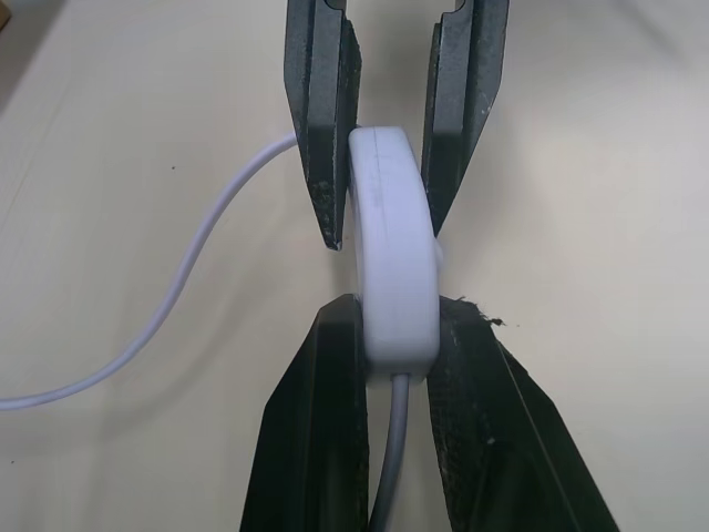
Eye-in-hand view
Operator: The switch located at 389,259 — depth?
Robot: 7.7 cm
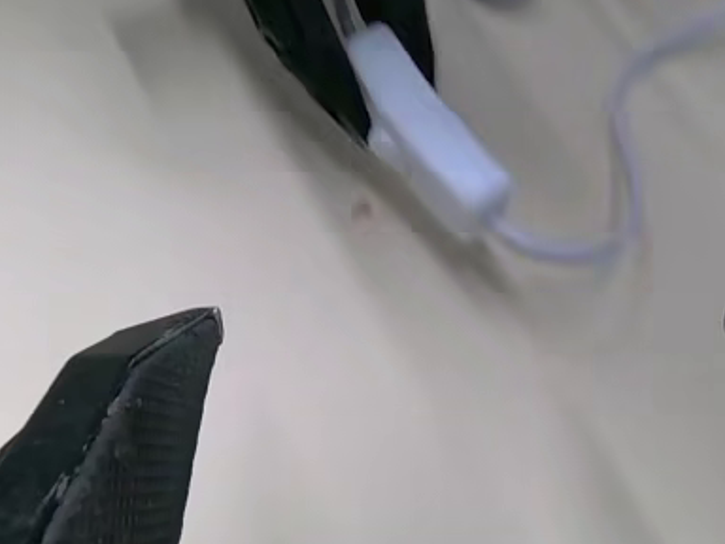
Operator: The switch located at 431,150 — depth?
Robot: 19.1 cm
